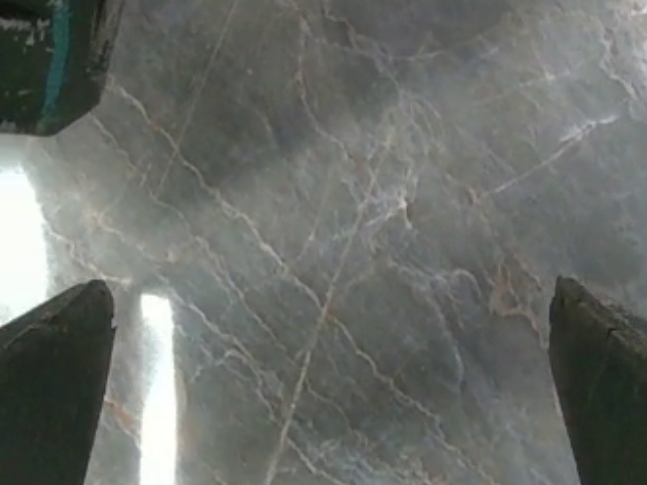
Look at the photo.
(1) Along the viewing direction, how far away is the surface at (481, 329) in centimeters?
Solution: 16.7 cm
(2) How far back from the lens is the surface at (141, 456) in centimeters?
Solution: 16.7 cm
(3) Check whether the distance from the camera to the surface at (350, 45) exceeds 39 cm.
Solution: no
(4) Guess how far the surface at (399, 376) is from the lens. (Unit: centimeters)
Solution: 16.7 cm
